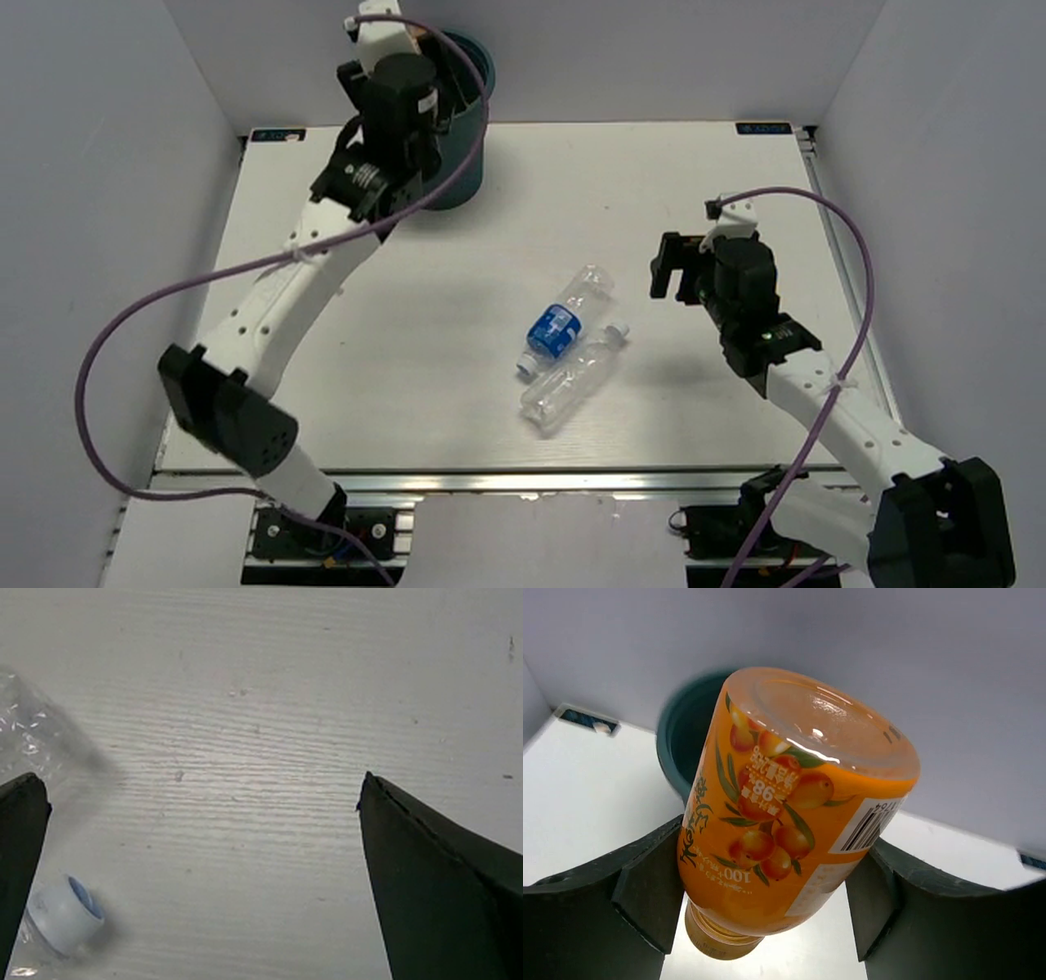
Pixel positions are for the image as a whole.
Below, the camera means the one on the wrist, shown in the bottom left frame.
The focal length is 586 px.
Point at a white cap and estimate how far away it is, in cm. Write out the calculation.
Position in the image: (66, 915)
Opposite edges: (39, 889), (89, 940)
Apparent span = sqrt((89 - 39)**2 + (940 - 889)**2) = 71 px
True span ~ 3.2 cm
Distance = focal length * true span / apparent span = 586 * 3.2 / 71 = 26.4 cm
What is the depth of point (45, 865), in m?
0.301
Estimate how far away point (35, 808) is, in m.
0.141
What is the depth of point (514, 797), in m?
0.285
